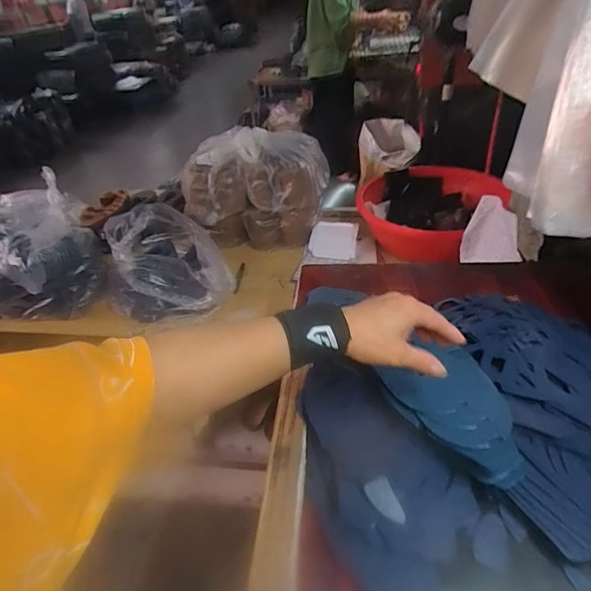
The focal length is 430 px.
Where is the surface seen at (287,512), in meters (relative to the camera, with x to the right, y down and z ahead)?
(-0.008, 0.202, 0.405)

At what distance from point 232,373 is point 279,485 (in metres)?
0.14

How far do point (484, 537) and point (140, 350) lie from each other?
33.2 cm

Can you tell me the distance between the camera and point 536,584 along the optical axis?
351 mm

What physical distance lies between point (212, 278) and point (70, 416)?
0.77m

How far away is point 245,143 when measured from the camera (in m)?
1.20

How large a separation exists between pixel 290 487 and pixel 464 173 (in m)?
1.16

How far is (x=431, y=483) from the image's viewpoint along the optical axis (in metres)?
0.40

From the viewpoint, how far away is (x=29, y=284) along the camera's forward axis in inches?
37.84

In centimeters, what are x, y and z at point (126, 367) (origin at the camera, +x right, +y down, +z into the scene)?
(-12.1, 5.2, 31.0)

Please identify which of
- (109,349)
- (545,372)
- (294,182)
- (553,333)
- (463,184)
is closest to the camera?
(109,349)

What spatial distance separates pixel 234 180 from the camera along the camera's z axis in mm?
1181

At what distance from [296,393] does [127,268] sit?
0.67m

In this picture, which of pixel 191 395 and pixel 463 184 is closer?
pixel 191 395

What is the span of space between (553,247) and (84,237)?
101.0cm

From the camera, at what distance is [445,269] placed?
778 millimetres

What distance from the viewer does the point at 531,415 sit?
44.5cm

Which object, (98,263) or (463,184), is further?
(463,184)

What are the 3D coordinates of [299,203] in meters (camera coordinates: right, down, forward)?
(0.010, -0.254, 1.203)

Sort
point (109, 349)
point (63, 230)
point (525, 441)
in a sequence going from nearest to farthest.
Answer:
point (109, 349) < point (525, 441) < point (63, 230)

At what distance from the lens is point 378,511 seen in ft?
1.24

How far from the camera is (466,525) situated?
0.38 m

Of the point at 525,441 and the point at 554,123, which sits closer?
the point at 525,441
